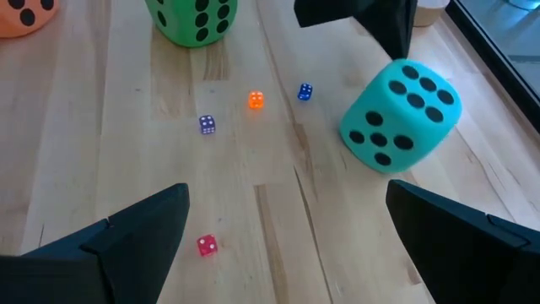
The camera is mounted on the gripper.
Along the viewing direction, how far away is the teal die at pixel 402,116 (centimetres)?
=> 22.5 cm
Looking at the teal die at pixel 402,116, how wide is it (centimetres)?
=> 10.4 cm
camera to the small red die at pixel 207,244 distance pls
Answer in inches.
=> 8.4 in
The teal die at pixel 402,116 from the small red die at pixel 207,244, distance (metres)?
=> 0.187 m
